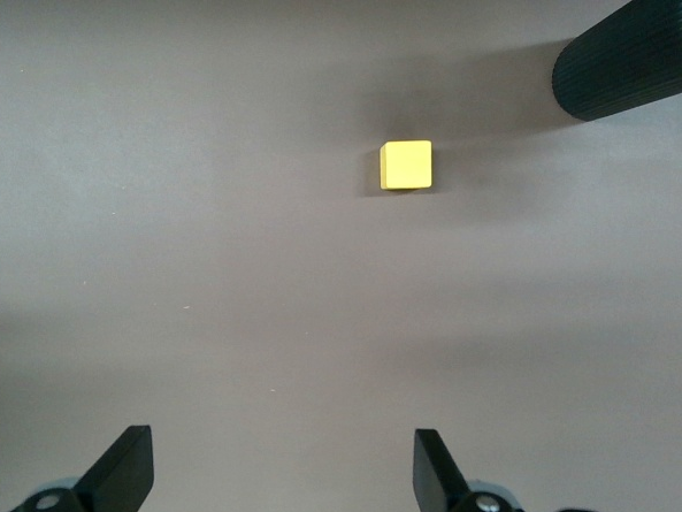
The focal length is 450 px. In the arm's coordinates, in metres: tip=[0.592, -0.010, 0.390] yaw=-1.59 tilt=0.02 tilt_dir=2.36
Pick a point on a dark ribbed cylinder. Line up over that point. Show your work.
Dark ribbed cylinder: pixel (621, 66)
Where the gripper would land: (309, 284)
Offset right in the picture ~ 0.289 m
Offset up in the picture ~ 0.215 m
Picture right, in the arm's axes = (cos(yaw), sin(yaw)) = (cos(-1.59), sin(-1.59)) = (-0.019, -1.000)
Picture up, in the arm's axes = (-sin(yaw), cos(yaw)) = (1.000, -0.019)
Move = offset right * picture right + offset up * picture up = 0.289 * (-0.019, -1.000) + 0.215 * (1.000, -0.019) = (0.210, -0.293) m
Target = tip + move = (0.592, -0.010) + (0.210, -0.293) = (0.802, -0.303) m
Distance to move = sqrt(0.210**2 + (-0.293)**2) = 0.360 m
Lined up before moving (within 0.02 m)? 0.360 >= 0.02, so no
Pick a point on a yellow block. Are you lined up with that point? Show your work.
Yellow block: pixel (404, 160)
Where the gripper would land: (309, 284)
Offset right in the picture ~ 0.106 m
Offset up in the picture ~ 0.142 m
Picture right, in the arm's axes = (cos(yaw), sin(yaw)) = (cos(-1.59), sin(-1.59)) = (-0.019, -1.000)
Picture up, in the arm's axes = (-sin(yaw), cos(yaw)) = (1.000, -0.019)
Move = offset right * picture right + offset up * picture up = 0.106 * (-0.019, -1.000) + 0.142 * (1.000, -0.019) = (0.140, -0.109) m
Target = tip + move = (0.592, -0.010) + (0.140, -0.109) = (0.732, -0.119) m
Distance to move = sqrt(0.140**2 + (-0.109)**2) = 0.177 m
Lined up (within 0.02 m)? 0.177 >= 0.02, so no
